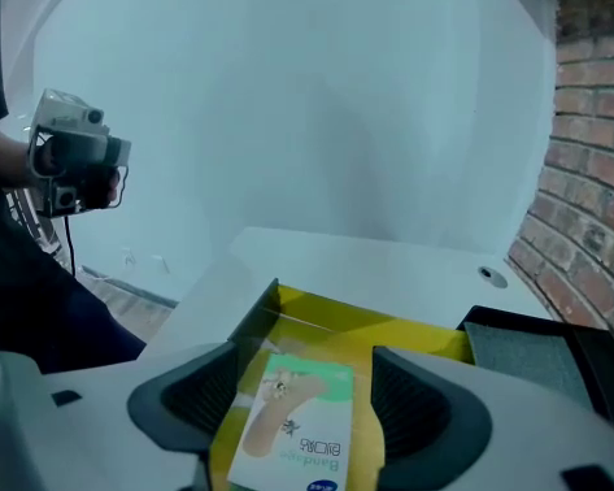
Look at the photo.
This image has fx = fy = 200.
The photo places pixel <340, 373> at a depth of 0.139m.
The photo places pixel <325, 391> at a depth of 0.126m.
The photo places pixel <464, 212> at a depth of 0.370m.
